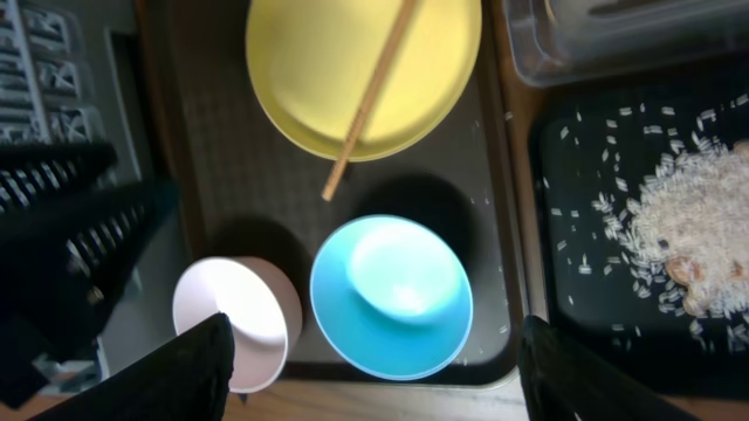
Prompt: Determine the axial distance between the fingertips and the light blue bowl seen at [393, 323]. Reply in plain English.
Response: 176 millimeters.

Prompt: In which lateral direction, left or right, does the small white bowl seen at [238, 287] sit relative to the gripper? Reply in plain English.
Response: Left, judging by the image.

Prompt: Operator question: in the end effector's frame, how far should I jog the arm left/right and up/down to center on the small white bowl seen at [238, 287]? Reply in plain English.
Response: Move 125 millimeters to the left and 141 millimeters down.

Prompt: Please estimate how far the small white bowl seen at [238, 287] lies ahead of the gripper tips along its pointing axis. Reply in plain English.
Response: Around 217 millimeters forward.

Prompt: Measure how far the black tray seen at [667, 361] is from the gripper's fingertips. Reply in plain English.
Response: Something like 267 millimeters.

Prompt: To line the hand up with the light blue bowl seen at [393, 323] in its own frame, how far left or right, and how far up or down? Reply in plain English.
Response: To line the gripper up with the light blue bowl seen at [393, 323] in its own frame, it should move 18 millimeters to the right and 147 millimeters down.

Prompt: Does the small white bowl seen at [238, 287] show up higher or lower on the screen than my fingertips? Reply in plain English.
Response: In the picture, the small white bowl seen at [238, 287] appears higher than the fingertips.

